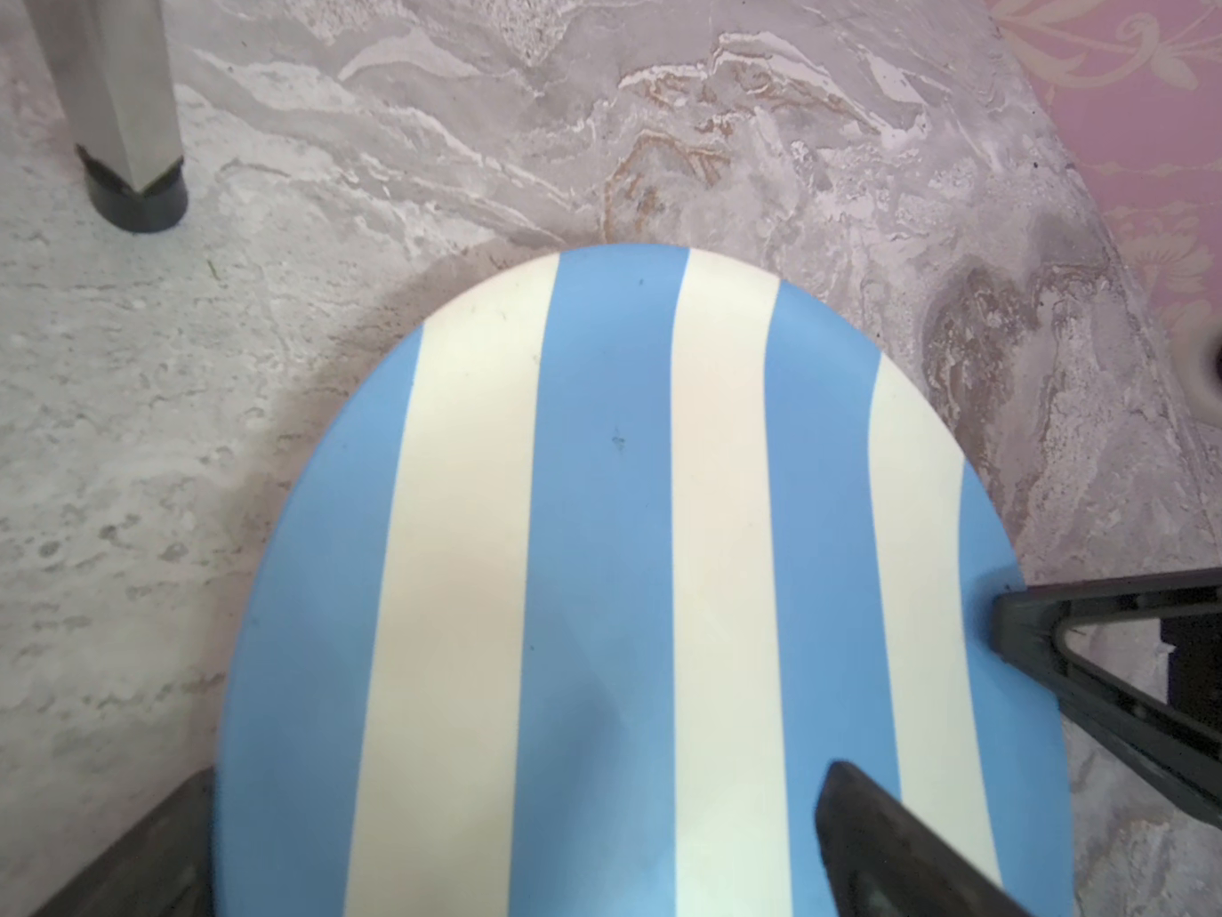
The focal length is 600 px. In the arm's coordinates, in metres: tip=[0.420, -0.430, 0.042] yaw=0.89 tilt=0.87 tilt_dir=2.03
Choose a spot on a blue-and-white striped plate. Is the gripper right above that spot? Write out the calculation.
Blue-and-white striped plate: at (637, 566)
Going straight down, the gripper lands at: (478, 780)
Error right in the picture ~ 0.037 m
Error up in the picture ~ 0.037 m
Picture right, in the arm's axes = (cos(yaw), sin(yaw)) = (cos(0.89), sin(0.89)) = (0.629, 0.777)
Picture up, in the arm's axes = (-sin(yaw), cos(yaw)) = (-0.777, 0.629)
Move = error right * picture right + error up * picture up = 0.037 * (0.629, 0.777) + 0.037 * (-0.777, 0.629) = (-0.005, 0.052) m
Target = tip + move = (0.420, -0.430) + (-0.005, 0.052) = (0.415, -0.378) m
Length of the move = sqrt((-0.005)**2 + 0.052**2) = 0.052 m
Lined up (within 0.02 m)? 0.052 >= 0.02, so no
